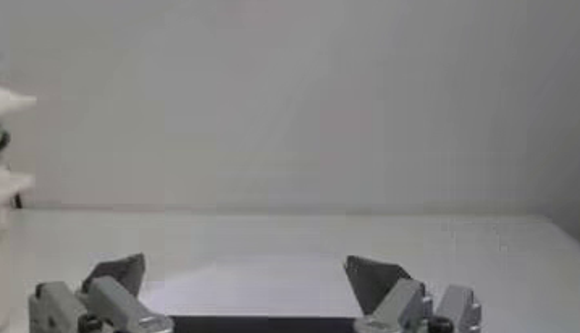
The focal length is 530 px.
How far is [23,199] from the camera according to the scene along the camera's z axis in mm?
682

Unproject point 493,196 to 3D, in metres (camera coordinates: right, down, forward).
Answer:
(0.242, 0.035, 0.675)

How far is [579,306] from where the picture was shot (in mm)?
469

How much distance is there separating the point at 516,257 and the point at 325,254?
0.186 meters

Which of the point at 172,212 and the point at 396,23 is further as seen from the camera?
the point at 172,212

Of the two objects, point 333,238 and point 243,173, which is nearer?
point 333,238

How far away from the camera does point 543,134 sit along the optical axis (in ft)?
2.141

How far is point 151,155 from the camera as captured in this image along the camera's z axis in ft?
2.173

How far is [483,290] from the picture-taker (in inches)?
19.51

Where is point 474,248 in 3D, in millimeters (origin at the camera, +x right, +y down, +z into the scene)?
(187, 83, 578)

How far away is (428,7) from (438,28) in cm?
2.6

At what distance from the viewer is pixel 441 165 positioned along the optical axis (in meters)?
0.663

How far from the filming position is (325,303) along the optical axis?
453 millimetres

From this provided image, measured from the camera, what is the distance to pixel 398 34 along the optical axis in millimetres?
618

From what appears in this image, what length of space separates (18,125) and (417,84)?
505 millimetres

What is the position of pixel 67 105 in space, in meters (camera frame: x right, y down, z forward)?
(-0.286, -0.077, 0.645)

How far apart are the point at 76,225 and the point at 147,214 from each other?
90mm

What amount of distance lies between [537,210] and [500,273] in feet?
0.621

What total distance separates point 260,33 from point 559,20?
12.96 inches

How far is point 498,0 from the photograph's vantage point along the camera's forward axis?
0.607m
